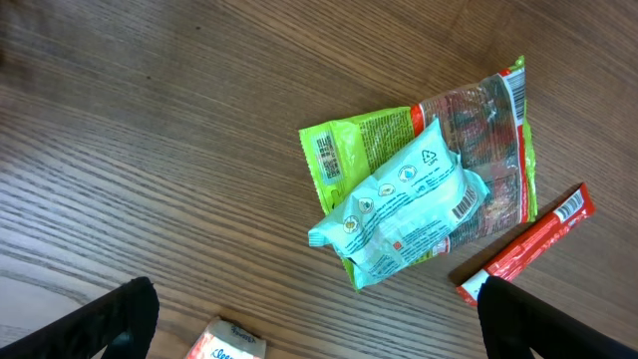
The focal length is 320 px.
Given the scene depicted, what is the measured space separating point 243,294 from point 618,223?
36.8cm

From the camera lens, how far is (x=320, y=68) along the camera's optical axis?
229 millimetres

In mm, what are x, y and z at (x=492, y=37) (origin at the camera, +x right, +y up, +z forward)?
(132, 109, 245)

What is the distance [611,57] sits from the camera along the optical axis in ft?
0.88

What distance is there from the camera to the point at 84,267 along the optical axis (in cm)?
23.9

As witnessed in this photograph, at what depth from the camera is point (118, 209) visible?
9.12 inches

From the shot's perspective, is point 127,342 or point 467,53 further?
point 467,53

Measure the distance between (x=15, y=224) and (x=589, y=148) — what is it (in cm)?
46.3

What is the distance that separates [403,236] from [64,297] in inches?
10.22

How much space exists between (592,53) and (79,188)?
1.344 feet

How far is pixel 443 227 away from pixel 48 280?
0.29 metres

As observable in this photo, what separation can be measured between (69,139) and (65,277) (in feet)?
0.35

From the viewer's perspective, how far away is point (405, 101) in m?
0.25

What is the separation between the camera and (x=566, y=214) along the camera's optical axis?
0.29 m

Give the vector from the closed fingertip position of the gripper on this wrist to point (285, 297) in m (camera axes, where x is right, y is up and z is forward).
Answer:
(-0.029, -0.066, 0.180)

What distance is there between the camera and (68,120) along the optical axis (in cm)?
21.0

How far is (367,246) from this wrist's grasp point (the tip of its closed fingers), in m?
0.14

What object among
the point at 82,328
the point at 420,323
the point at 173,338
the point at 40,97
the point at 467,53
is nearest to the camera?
the point at 82,328

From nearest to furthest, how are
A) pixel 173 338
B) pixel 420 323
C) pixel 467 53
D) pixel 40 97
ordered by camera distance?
pixel 40 97 → pixel 467 53 → pixel 173 338 → pixel 420 323

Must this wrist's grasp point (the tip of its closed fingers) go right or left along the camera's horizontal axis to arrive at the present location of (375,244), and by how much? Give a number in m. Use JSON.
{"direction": "right", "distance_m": 0.041}

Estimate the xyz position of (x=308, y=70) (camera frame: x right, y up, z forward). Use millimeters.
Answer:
(-8, 78, 228)

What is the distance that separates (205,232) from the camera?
247mm

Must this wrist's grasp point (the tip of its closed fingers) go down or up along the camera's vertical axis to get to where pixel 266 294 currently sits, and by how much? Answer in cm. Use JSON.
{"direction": "down", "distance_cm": 6.2}

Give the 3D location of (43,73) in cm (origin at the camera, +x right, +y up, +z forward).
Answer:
(-17.4, 6.7, 20.1)

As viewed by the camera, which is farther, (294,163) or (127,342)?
(294,163)

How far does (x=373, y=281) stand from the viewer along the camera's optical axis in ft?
0.84

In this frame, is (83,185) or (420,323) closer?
(83,185)
